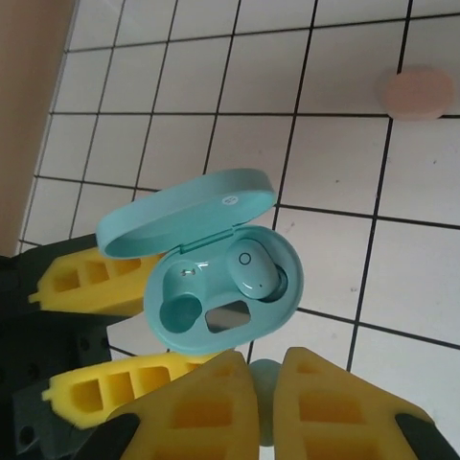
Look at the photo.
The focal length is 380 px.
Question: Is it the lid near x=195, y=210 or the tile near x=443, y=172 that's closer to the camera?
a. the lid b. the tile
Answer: a

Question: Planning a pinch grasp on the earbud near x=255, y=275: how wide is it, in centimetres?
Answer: 1.4 centimetres

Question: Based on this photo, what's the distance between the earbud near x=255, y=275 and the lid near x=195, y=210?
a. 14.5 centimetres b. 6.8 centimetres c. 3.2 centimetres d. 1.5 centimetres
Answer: c

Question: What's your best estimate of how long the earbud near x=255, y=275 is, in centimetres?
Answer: 2.1 centimetres

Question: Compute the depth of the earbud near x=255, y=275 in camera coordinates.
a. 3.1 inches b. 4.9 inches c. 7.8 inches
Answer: b

